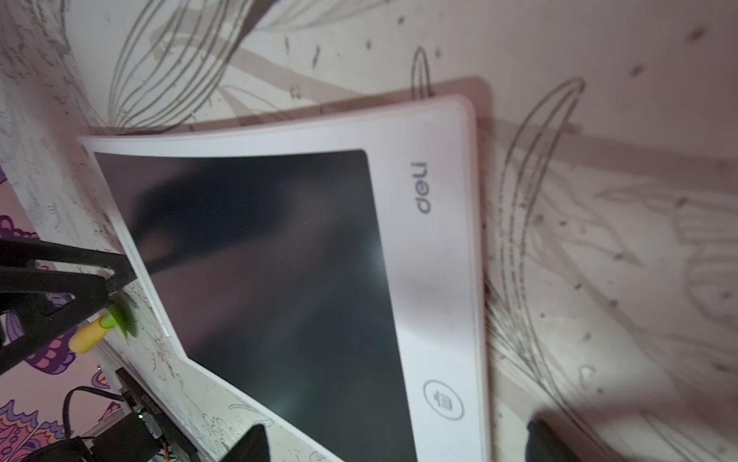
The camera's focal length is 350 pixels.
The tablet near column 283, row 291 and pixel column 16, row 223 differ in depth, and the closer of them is the tablet near column 283, row 291.
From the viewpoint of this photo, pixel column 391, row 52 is eight centimetres away.
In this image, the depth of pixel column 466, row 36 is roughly seven centimetres.
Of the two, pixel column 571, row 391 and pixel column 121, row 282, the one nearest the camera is pixel column 571, row 391.
